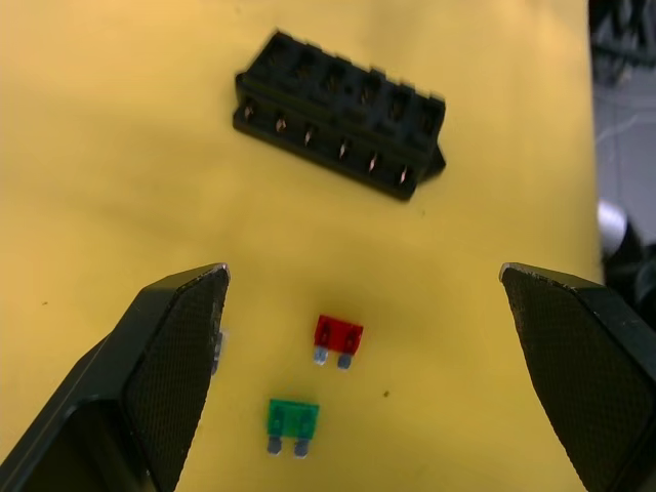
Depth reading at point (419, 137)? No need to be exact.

About 17 cm

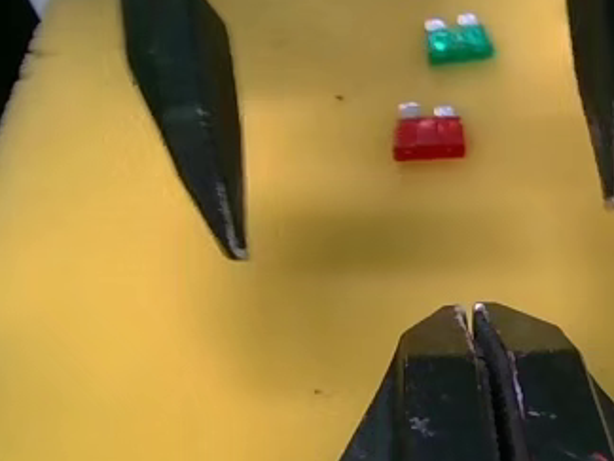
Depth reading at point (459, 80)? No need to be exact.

About 20 cm

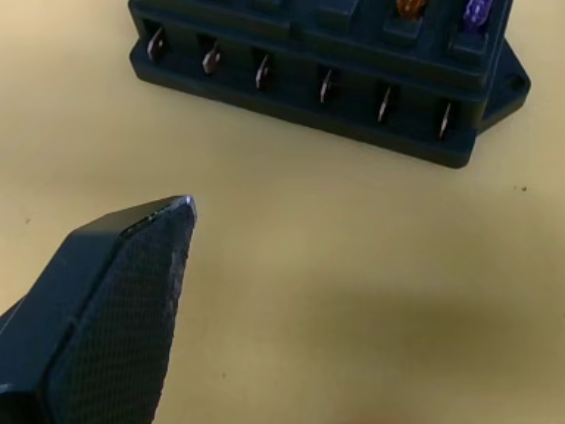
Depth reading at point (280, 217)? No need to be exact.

About 14 cm

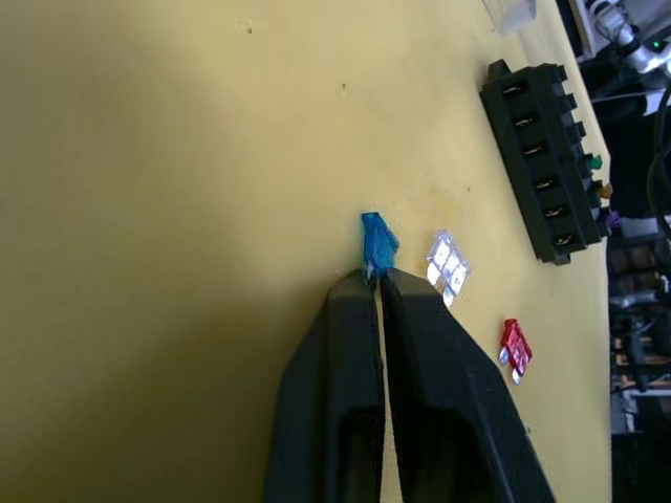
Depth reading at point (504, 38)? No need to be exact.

About 27 cm

